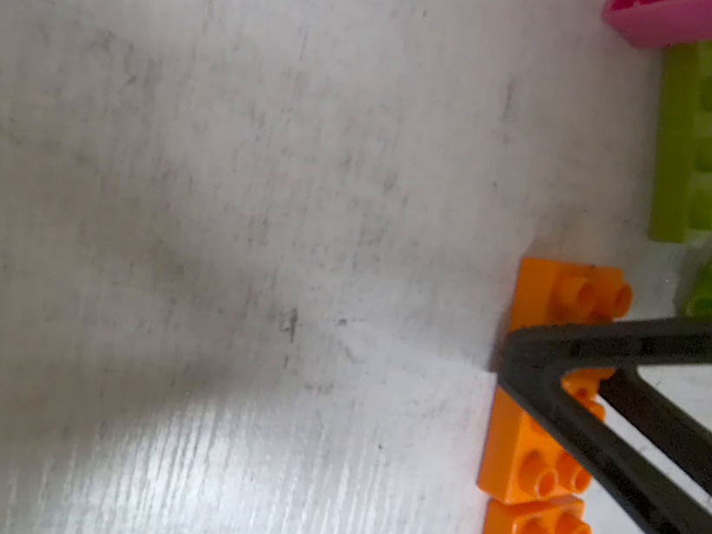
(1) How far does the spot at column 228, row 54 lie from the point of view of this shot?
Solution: approx. 4.4 inches
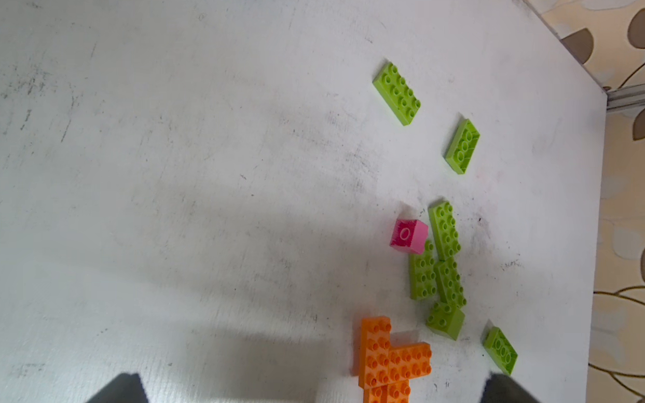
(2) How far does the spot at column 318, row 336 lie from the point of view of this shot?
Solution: approx. 13.3 inches
